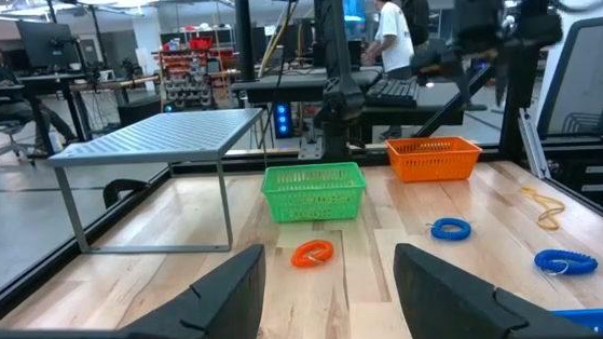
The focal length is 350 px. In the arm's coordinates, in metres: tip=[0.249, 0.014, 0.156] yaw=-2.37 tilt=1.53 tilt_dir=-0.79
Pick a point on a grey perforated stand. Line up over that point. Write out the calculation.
Grey perforated stand: at (175, 137)
Spot straight below the gripper: below the picture
Gap right in the picture: about -0.188 m
Gap up in the picture: about 0.380 m
Picture right, in the arm's axes = (cos(yaw), sin(yaw)) = (cos(-2.37), sin(-2.37)) = (-0.717, -0.697)
Picture up, in the arm's axes = (-sin(yaw), cos(yaw)) = (0.697, -0.717)
Move = gap right * picture right + gap up * picture up = -0.188 * (-0.717, -0.697) + 0.380 * (0.697, -0.717) = (0.400, -0.141) m
Target = tip + move = (0.249, 0.014) + (0.400, -0.141) = (0.649, -0.127) m
Length of the move = sqrt(0.400^2 + (-0.141)^2) = 0.424 m
Lined up already (within 0.02 m)? 0.424 >= 0.02, so no
